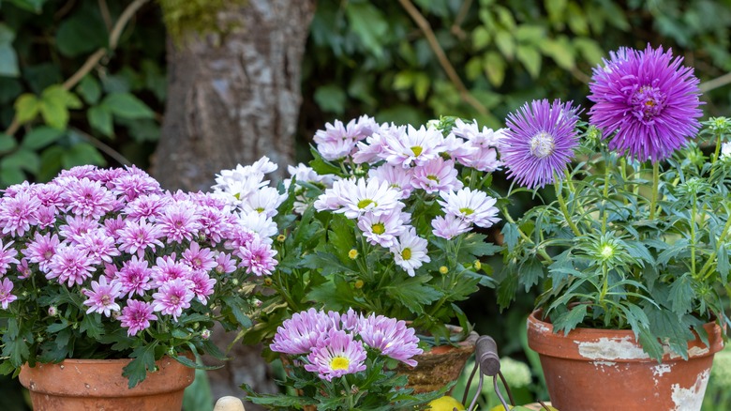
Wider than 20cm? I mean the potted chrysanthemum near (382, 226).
yes
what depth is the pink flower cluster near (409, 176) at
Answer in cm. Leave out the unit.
112.9
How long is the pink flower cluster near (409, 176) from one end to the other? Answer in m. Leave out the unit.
0.185
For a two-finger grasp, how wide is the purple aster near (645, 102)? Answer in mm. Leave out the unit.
101
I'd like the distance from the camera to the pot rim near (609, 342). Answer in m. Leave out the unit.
1.145
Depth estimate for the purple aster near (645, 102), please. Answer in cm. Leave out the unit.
106.1
